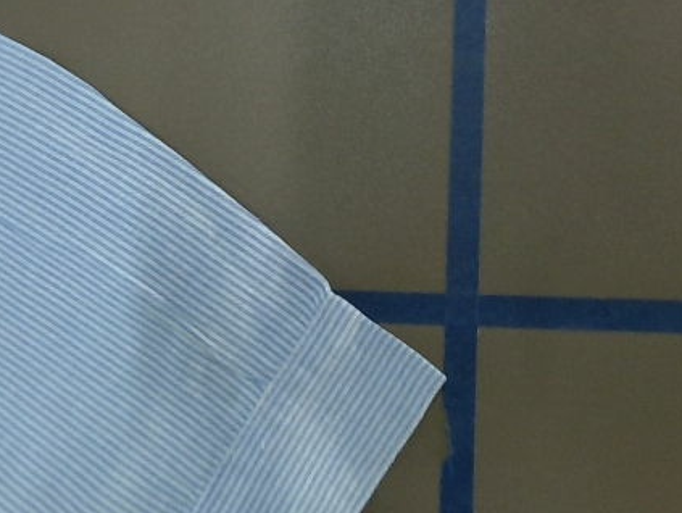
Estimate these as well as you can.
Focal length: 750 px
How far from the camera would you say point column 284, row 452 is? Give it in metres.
0.224 metres
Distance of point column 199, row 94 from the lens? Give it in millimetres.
245 millimetres
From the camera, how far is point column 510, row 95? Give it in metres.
0.240 metres
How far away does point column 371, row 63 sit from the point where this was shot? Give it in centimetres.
24.3 centimetres
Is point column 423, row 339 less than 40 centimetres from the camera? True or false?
true
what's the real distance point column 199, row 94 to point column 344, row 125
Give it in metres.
0.049 metres
